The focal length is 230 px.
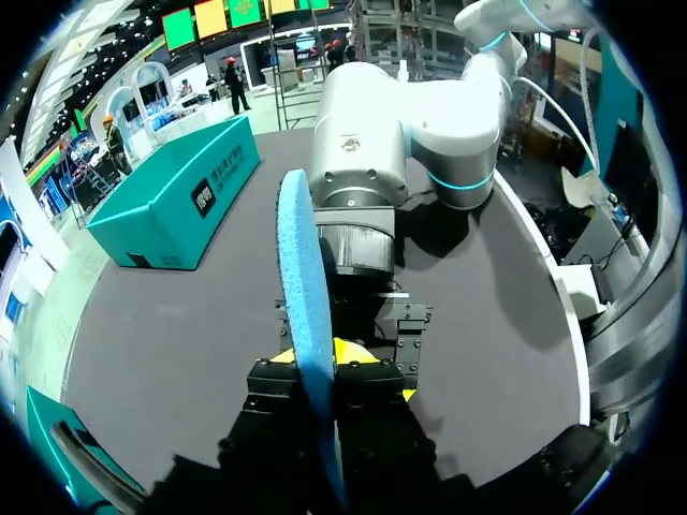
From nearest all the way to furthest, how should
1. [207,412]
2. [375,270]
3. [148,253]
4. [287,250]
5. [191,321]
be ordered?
[287,250] → [375,270] → [207,412] → [191,321] → [148,253]

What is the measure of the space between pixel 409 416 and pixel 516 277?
329 millimetres

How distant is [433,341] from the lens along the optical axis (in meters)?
0.232

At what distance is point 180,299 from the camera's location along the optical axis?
0.296m

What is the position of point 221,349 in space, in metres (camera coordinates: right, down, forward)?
(-0.145, 0.117, 0.245)

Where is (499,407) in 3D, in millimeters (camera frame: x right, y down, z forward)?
(187, 172, 164)

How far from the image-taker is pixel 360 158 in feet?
0.568

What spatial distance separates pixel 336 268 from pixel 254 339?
19.3 centimetres

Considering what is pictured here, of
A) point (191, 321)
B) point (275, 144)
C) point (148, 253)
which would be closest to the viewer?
point (191, 321)

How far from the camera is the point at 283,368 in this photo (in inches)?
3.27

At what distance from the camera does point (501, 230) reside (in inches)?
13.02

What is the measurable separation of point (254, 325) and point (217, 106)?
595.2cm

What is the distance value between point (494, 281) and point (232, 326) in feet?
1.207

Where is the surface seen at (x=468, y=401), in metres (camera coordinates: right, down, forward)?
(0.145, 0.159, 0.179)

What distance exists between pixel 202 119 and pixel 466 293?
19.314ft

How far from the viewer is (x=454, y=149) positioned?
17.7 centimetres

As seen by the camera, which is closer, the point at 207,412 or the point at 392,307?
the point at 392,307

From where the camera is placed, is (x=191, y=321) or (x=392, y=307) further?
(x=191, y=321)

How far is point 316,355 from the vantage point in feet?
0.254

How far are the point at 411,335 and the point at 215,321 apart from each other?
0.249m

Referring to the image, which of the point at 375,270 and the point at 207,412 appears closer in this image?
the point at 375,270

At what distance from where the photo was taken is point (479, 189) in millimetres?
230

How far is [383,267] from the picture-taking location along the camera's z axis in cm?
12.3
